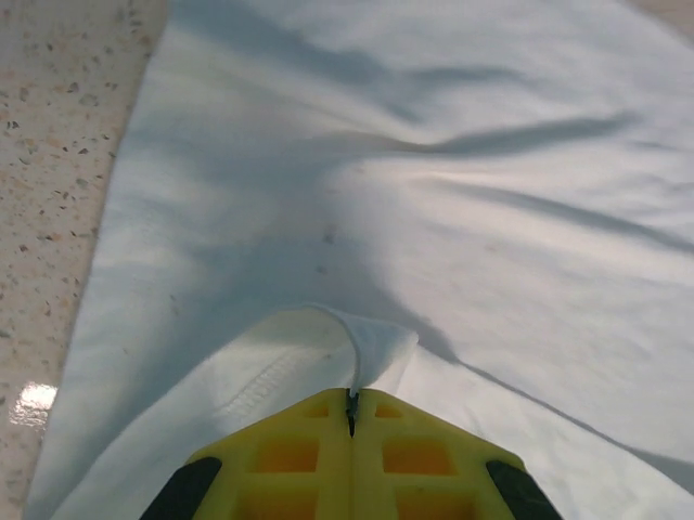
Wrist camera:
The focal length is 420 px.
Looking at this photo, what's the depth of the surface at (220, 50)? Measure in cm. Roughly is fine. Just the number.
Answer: 15
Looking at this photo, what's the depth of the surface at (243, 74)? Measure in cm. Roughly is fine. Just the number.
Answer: 16
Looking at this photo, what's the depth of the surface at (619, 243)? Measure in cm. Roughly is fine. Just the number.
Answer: 23
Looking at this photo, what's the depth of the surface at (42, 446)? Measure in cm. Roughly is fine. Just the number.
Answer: 16
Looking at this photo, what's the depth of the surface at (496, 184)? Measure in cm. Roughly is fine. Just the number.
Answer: 20
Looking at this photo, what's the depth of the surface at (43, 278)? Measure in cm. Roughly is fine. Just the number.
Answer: 15
